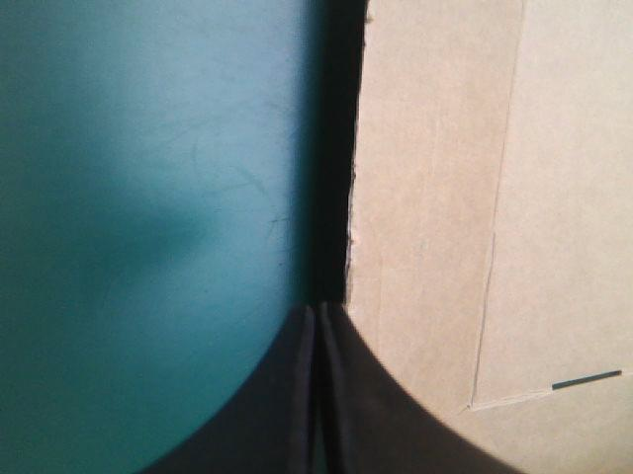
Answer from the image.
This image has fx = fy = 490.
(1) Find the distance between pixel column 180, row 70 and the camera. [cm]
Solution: About 17.4cm.
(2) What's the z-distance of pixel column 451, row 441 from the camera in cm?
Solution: Estimated at 6.4cm.
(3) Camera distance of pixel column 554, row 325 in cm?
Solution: Estimated at 27.6cm.
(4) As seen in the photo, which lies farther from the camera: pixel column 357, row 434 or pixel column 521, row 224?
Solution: The more distant is pixel column 521, row 224.
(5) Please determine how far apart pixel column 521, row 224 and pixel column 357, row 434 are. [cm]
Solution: The distance is about 21.3cm.
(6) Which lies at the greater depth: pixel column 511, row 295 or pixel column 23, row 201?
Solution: Pixel column 511, row 295, by depth.
